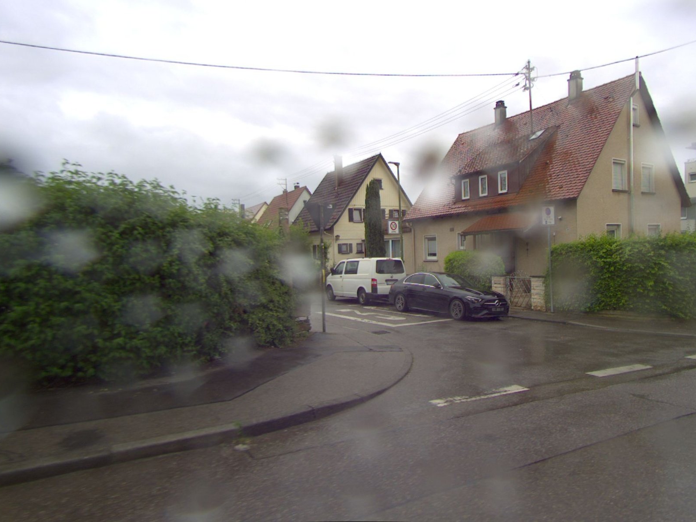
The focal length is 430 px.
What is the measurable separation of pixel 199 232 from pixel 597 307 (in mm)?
12048

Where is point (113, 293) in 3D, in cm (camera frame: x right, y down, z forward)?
(-260, 35, 483)

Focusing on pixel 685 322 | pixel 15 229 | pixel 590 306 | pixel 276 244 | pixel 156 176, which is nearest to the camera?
pixel 15 229

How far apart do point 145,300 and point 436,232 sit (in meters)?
19.3

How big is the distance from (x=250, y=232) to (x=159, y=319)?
196cm

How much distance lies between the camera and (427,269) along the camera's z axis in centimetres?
2033

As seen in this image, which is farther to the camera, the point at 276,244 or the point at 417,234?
the point at 417,234

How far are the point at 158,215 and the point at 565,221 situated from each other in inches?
617

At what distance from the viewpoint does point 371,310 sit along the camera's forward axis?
49.2ft

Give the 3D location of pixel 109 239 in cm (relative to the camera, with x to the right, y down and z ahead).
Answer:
(-255, -22, 466)

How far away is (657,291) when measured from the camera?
12.0 m

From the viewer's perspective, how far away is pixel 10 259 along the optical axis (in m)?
4.25

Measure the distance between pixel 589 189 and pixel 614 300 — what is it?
19.6 ft

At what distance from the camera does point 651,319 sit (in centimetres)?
1206

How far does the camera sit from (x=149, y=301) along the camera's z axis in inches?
201

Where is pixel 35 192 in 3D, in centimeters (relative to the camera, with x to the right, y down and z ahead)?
(-311, -66, 436)

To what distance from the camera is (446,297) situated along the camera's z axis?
1336cm

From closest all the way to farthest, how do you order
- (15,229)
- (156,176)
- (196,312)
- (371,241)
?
(15,229)
(156,176)
(196,312)
(371,241)

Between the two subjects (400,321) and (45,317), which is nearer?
(45,317)

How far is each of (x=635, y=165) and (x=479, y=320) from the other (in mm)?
12231

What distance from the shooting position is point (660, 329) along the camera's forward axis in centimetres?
1081

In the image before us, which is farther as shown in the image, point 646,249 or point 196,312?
point 646,249

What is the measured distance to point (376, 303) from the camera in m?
17.4
